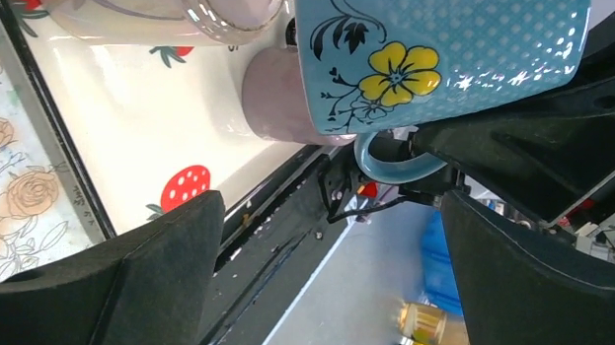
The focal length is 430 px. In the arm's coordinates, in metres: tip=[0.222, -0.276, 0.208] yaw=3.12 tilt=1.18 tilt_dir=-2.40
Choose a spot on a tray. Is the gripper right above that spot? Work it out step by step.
Tray: at (139, 103)
Going straight down, the gripper lands at: (56, 144)
Error right in the picture ≈ 0.061 m
Error up in the picture ≈ 0.018 m
Picture right, in the arm's axes = (cos(yaw), sin(yaw)) = (cos(3.12), sin(3.12)) = (-1.000, 0.022)
Picture up, in the arm's axes = (-sin(yaw), cos(yaw)) = (-0.022, -1.000)
Move = error right · picture right + error up · picture up = 0.061 · (-1.000, 0.022) + 0.018 · (-0.022, -1.000) = (-0.061, -0.017) m
New position = tip + move = (0.222, -0.276) + (-0.061, -0.017) = (0.161, -0.293) m
Distance to move = √((-0.061)² + (-0.017)²) = 0.063 m
Lined up (within 0.02 m)? 0.063 ≥ 0.02, so no
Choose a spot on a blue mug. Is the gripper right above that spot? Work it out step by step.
Blue mug: at (441, 17)
Going straight down, the gripper lands at: (56, 144)
Error right in the picture ≈ 0.023 m
Error up in the picture ≈ 0.061 m
Picture right, in the arm's axes = (cos(yaw), sin(yaw)) = (cos(3.12), sin(3.12)) = (-1.000, 0.022)
Picture up, in the arm's axes = (-sin(yaw), cos(yaw)) = (-0.022, -1.000)
Move = error right · picture right + error up · picture up = 0.023 · (-1.000, 0.022) + 0.061 · (-0.022, -1.000) = (-0.024, -0.060) m
New position = tip + move = (0.222, -0.276) + (-0.024, -0.060) = (0.198, -0.336) m
Distance to move = √((-0.024)² + (-0.060)²) = 0.065 m
Lined up (within 0.02 m)? 0.065 ≥ 0.02, so no
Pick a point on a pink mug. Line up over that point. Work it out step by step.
Pink mug: at (275, 110)
Going straight down, the gripper lands at: (56, 144)
Error right in the picture ≈ 0.168 m
Error up in the picture ≈ 0.005 m
Picture right, in the arm's axes = (cos(yaw), sin(yaw)) = (cos(3.12), sin(3.12)) = (-1.000, 0.022)
Picture up, in the arm's axes = (-sin(yaw), cos(yaw)) = (-0.022, -1.000)
Move = error right · picture right + error up · picture up = 0.168 · (-1.000, 0.022) + 0.005 · (-0.022, -1.000) = (-0.168, -0.001) m
New position = tip + move = (0.222, -0.276) + (-0.168, -0.001) = (0.054, -0.277) m
Distance to move = √((-0.168)² + (-0.001)²) = 0.168 m
Already lined up (within 0.02 m)? 0.168 ≥ 0.02, so no
